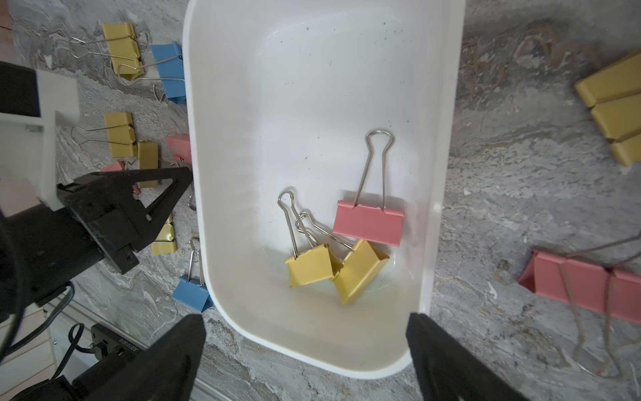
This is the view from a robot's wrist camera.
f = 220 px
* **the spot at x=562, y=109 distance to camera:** 13 cm
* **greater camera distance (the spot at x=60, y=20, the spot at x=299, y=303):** The spot at x=60, y=20
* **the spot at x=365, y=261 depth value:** 18 cm
